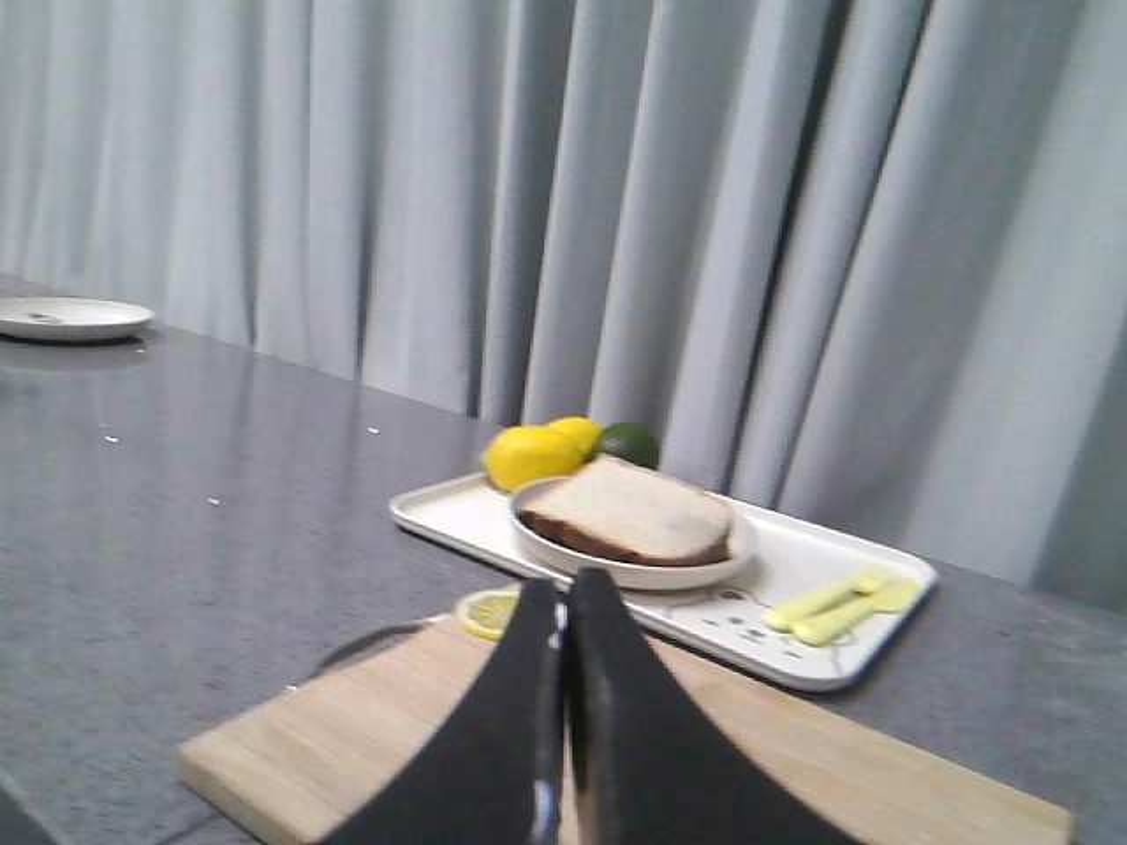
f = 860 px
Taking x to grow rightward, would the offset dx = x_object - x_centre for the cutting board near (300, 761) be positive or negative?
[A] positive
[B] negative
[B]
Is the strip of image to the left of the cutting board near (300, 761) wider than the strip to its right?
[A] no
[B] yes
[A]
